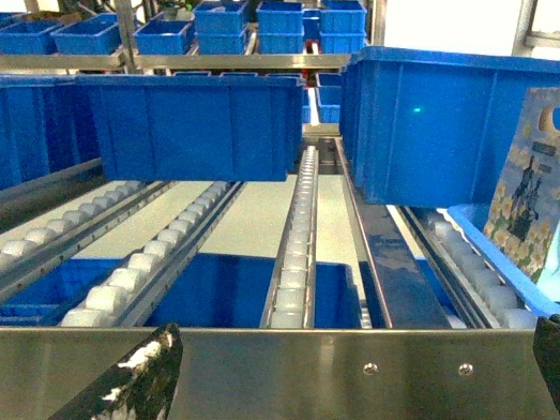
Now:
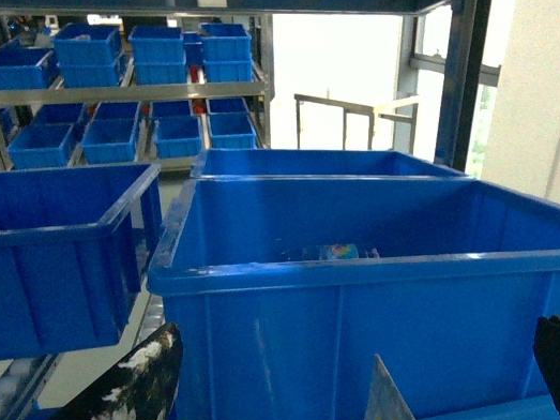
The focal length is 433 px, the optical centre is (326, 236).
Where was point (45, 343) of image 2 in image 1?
[237, 169]
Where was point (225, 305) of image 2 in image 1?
[413, 74]
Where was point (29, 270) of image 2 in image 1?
[237, 108]
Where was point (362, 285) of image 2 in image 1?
[510, 73]
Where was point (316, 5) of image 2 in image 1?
out of view
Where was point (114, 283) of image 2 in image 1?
[288, 133]
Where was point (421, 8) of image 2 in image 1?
out of view
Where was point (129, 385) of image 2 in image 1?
on the gripper
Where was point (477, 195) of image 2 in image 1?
out of view
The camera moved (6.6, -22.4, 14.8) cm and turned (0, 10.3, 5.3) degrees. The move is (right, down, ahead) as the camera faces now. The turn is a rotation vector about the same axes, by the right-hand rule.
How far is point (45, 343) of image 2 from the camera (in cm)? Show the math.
Same point in image 1: (237, 169)
Lens distortion: small
With the camera's turn undone = (237, 169) rotated by (0, -10.3, -5.3) degrees = (146, 178)
Parallax in y = 178 - 343 = -165 px
Pixels from centre = 178 - 236 = -58 px
Depth = (focal length * move down - pixels from centre * move ahead) / parallax = (433 * (-22.4) - (-58) * 14.8) / (-165) = (-9699.2 - (-858.4)) / (-165) = -8840.8 / (-165) = 53.6 cm
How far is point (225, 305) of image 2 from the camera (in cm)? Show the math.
Same point in image 1: (413, 74)
Lens distortion: small
With the camera's turn undone = (413, 74) rotated by (0, -10.3, -5.3) degrees = (319, 73)
Parallax in y = 73 - 305 = -232 px
Pixels from centre = 73 - 236 = -163 px
Depth = (focal length * move down - pixels from centre * move ahead) / parallax = (433 * (-22.4) - (-163) * 14.8) / (-232) = (-9699.2 - (-2412.4)) / (-232) = -7286.8 / (-232) = 31.4 cm
